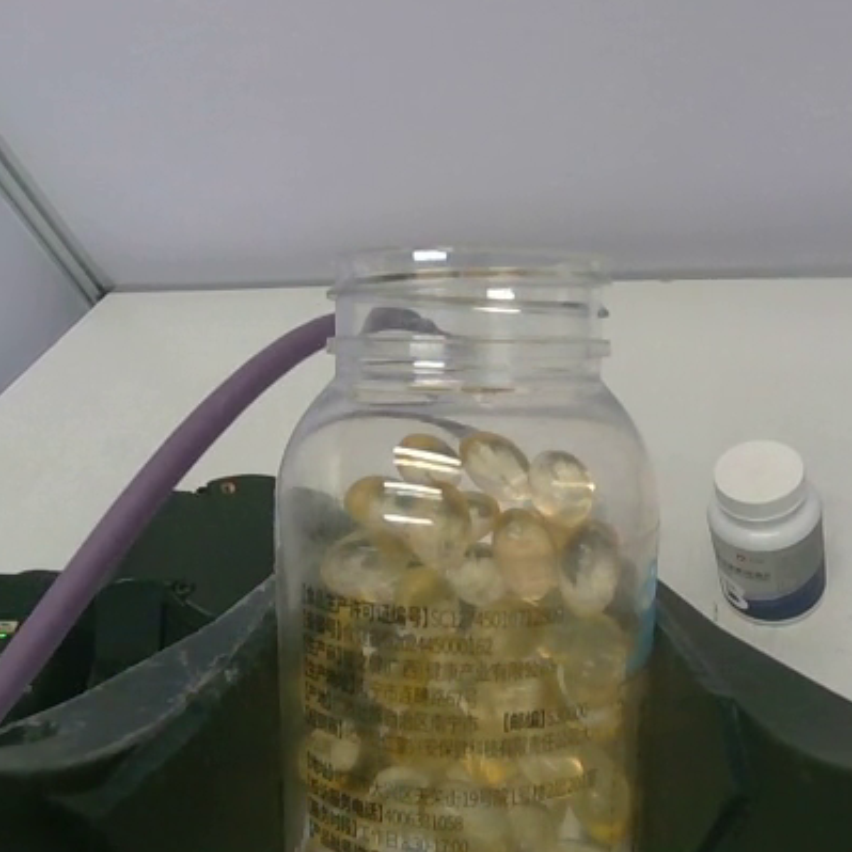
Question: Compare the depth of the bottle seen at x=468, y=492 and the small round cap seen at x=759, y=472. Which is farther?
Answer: the small round cap

